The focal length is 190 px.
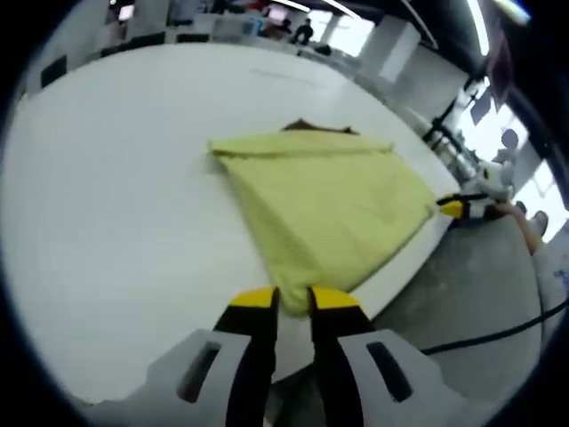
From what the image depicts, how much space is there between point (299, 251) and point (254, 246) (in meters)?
0.04

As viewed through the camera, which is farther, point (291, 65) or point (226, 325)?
point (291, 65)

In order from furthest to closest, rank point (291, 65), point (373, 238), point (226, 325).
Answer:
1. point (291, 65)
2. point (373, 238)
3. point (226, 325)

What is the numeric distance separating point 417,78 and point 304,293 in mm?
5346

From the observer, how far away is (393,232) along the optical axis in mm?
198

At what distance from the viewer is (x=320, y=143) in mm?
241

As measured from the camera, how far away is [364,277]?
15.4cm

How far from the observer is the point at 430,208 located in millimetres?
275

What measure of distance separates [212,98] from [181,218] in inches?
9.34

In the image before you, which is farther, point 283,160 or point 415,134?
point 415,134

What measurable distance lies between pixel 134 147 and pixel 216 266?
0.559 ft

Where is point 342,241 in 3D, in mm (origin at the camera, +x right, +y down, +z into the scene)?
(45, 28, 159)

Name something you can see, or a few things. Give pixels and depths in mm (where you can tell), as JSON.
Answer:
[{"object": "yellow garment", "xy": [329, 205], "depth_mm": 183}, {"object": "black cable", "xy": [498, 334]}, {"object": "white table", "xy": [133, 196], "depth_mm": 125}]

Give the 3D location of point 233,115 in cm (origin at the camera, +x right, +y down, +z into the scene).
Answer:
(-8.6, -13.9, 24.6)

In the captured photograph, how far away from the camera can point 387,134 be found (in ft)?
1.50

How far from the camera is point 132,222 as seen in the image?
0.370 feet

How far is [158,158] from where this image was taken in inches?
6.17

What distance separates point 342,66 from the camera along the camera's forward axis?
2.09 meters
